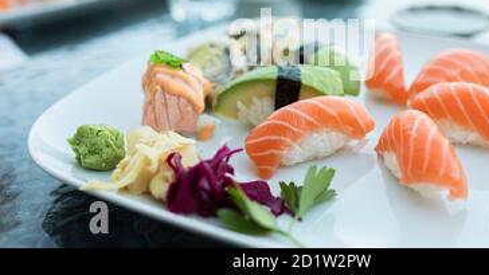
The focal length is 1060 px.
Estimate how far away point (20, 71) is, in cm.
65.9
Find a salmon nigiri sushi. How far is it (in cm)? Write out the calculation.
Location: (306, 132)
Edge pixels: (247, 153), (367, 112)
Span in pixels = √((367 − 247)² + (153 − 112)²) = 127 px
True span ≈ 6.1 cm
Depth = focal length × true span / span in pixels = 1060 × 6.1 / 127 = 50.9 cm
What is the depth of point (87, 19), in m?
0.772
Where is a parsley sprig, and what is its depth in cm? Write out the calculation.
Location: (292, 199)
Edge pixels: (223, 224), (331, 183)
Span in pixels = √((331 − 223)² + (224 − 183)²) = 116 px
True span ≈ 5.0 cm
Depth = focal length × true span / span in pixels = 1060 × 5.0 / 116 = 45.7 cm
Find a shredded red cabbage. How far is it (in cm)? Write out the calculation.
Location: (212, 187)
Edge pixels: (172, 181), (284, 201)
Span in pixels = √((284 − 172)² + (201 − 181)²) = 114 px
True span ≈ 4.9 cm
Depth = focal length × true span / span in pixels = 1060 × 4.9 / 114 = 45.6 cm
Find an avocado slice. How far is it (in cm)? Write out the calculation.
Location: (269, 85)
Edge pixels: (216, 97), (339, 77)
Span in pixels = √((339 − 216)² + (97 − 77)²) = 125 px
True span ≈ 6.4 cm
Depth = focal length × true span / span in pixels = 1060 × 6.4 / 125 = 54.3 cm
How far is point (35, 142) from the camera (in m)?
0.499
